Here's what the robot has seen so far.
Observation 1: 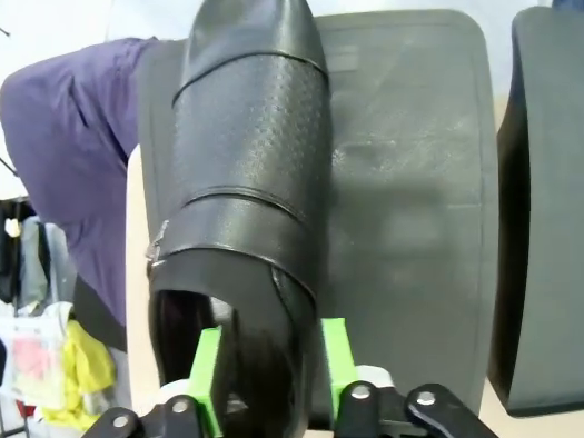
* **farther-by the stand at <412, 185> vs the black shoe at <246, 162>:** 4.1 centimetres.
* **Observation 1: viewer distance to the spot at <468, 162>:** 20.0 centimetres.
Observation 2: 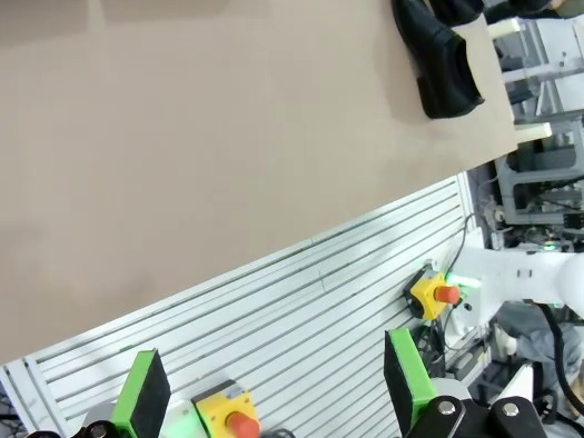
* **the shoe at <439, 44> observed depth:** 58.3 centimetres.
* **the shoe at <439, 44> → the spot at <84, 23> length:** 51.6 centimetres.
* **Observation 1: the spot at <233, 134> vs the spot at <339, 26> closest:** The spot at <233, 134>.
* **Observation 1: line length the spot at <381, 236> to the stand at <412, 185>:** 3.2 centimetres.
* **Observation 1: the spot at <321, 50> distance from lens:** 19.2 centimetres.
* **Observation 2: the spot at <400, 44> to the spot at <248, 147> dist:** 36.4 centimetres.
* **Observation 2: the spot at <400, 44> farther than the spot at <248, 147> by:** 17.0 centimetres.
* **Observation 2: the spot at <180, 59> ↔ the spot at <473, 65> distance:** 65.5 centimetres.
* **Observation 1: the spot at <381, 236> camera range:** 21.3 centimetres.
